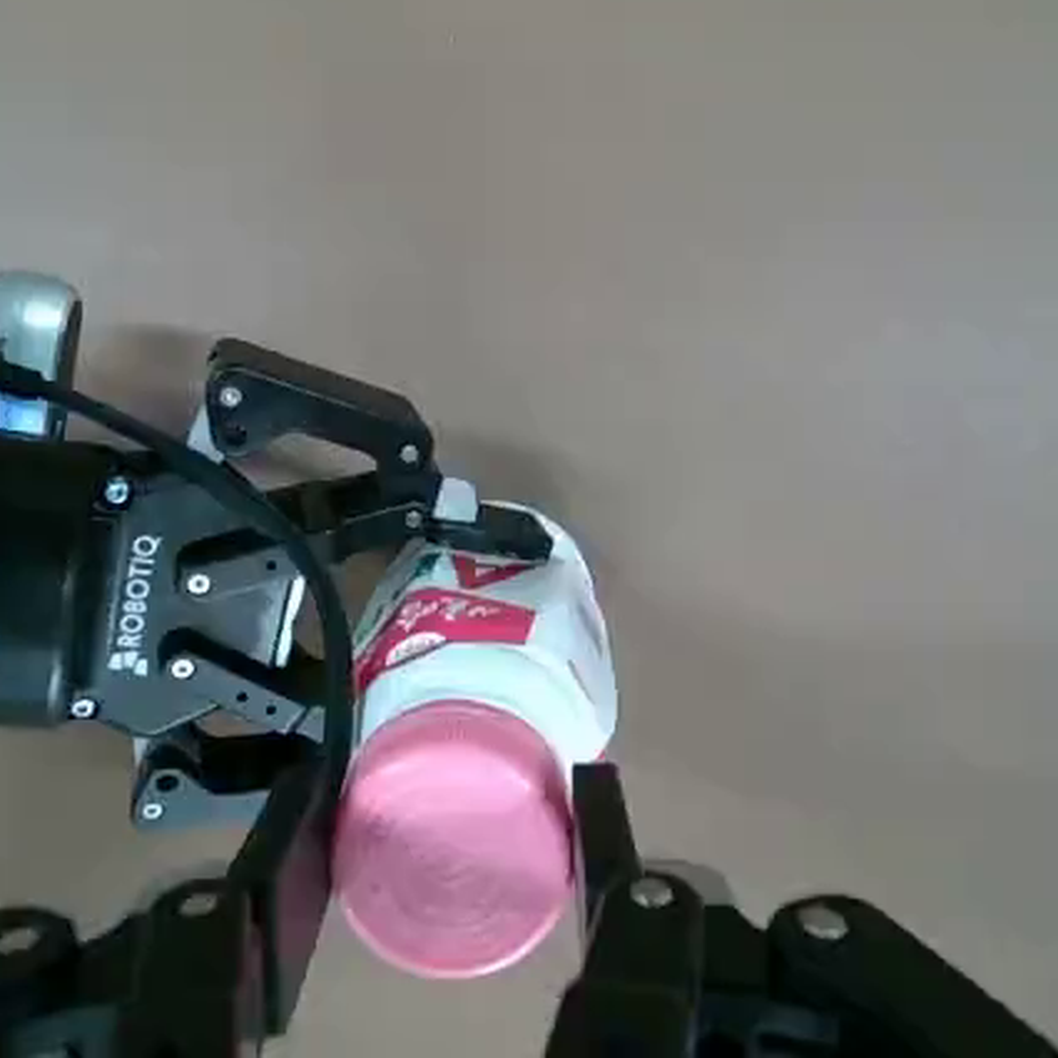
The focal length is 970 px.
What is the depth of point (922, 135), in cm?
35.3
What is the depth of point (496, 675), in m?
0.161
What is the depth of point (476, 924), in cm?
13.7
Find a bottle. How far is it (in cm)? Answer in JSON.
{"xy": [486, 678], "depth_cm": 16.0}
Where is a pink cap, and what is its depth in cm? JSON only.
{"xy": [451, 845], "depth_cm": 13.8}
